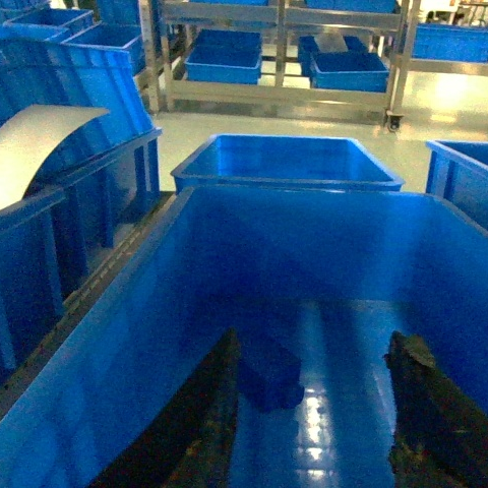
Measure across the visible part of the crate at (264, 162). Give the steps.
True span ~ 31.9 cm
Endpoints: (182, 163), (379, 162)
Span in pixels = sqrt((379 - 182)**2 + (163 - 162)**2) = 197 px
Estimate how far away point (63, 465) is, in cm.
18.2
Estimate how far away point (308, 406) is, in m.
0.40
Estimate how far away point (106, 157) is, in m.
0.62
